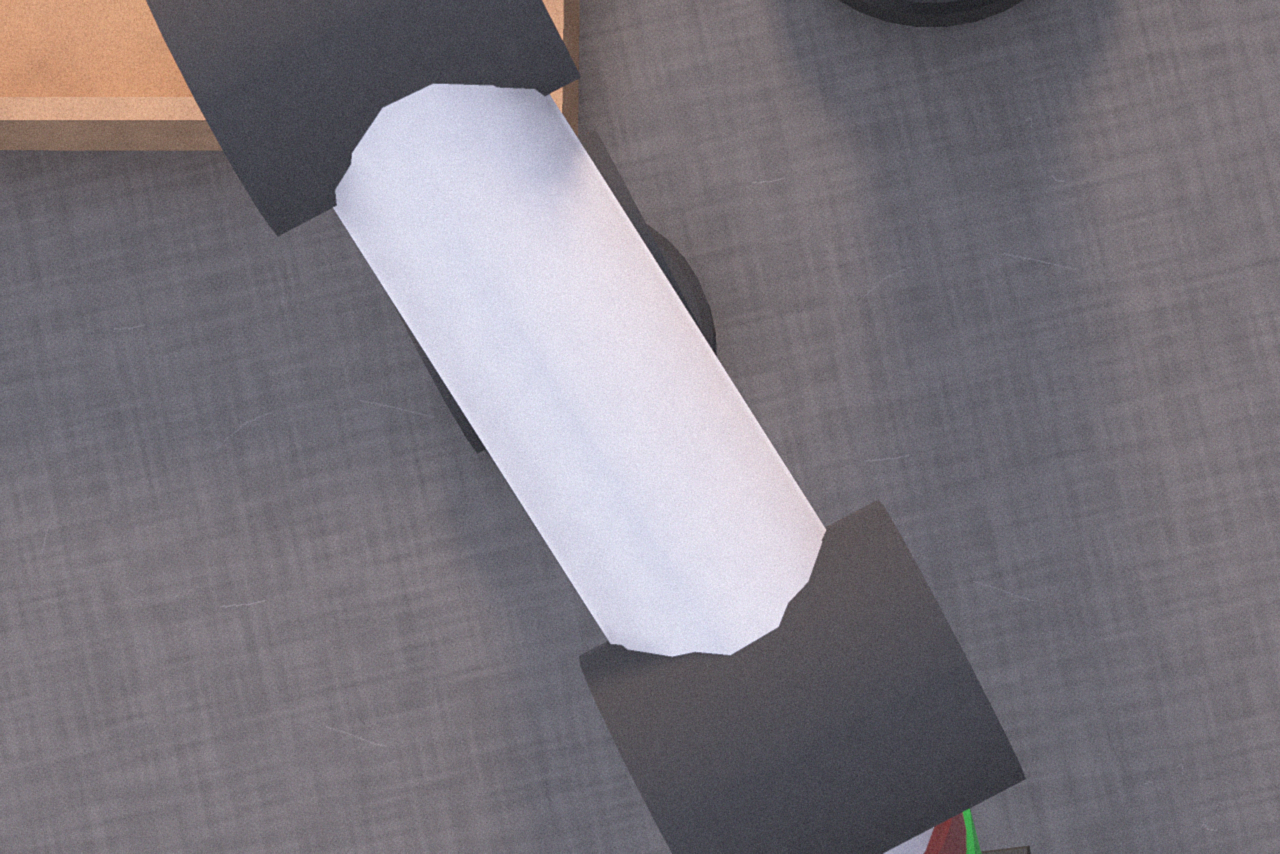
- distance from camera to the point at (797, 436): 1.7 metres
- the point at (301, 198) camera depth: 1.1 metres
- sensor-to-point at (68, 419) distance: 1.8 metres
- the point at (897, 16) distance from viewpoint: 1.7 metres
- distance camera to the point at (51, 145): 1.8 metres
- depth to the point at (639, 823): 1.7 metres
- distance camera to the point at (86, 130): 1.7 metres
